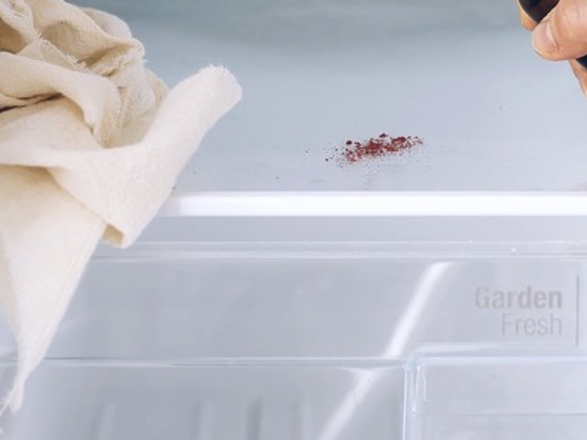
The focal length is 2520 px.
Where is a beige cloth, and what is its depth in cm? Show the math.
Pixel: (52, 145)
Edge pixels: (14, 407), (64, 0)
Size in the image = sqrt((64 - 14)^2 + (407 - 0)^2) = 410 px
Real size ≈ 17.5 cm
Distance = focal length * real size / size in the image = 2520 * 17.5 / 410 = 107.6 cm
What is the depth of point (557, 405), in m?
1.175
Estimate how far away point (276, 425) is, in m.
1.277
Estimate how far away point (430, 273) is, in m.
1.144
